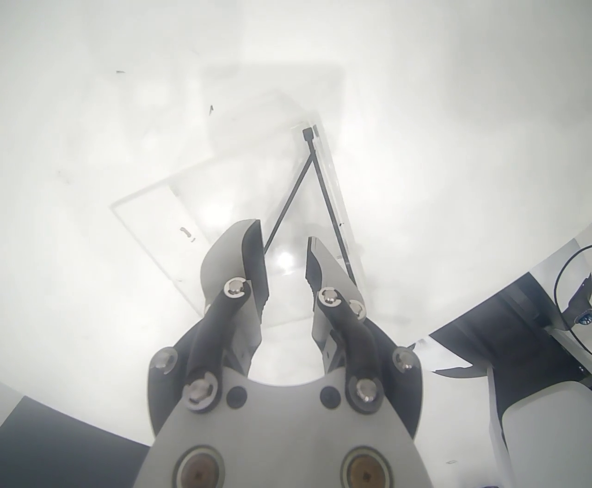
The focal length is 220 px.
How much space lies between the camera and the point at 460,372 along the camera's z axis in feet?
2.53

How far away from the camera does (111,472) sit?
370 mm

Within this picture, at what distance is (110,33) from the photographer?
0.10 m

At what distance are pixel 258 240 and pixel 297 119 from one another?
0.217ft

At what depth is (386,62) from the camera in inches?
3.85

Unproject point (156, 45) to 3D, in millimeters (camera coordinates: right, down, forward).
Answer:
(-63, -96, 98)

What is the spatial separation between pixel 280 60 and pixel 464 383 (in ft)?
7.41

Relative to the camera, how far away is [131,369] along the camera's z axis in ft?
0.82

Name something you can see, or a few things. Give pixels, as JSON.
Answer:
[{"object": "clear plastic tray", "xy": [157, 217]}]

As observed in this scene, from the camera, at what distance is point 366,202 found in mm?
133

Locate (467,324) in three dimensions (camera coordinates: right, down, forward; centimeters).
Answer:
(56.8, 24.9, 67.1)

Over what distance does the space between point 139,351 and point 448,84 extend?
33.0cm

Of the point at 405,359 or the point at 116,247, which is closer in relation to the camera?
the point at 405,359

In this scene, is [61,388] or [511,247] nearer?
[511,247]

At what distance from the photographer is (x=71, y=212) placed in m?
0.15

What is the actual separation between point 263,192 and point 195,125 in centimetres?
5.1

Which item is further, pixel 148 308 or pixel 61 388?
pixel 61 388

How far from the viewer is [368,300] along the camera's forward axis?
0.17m
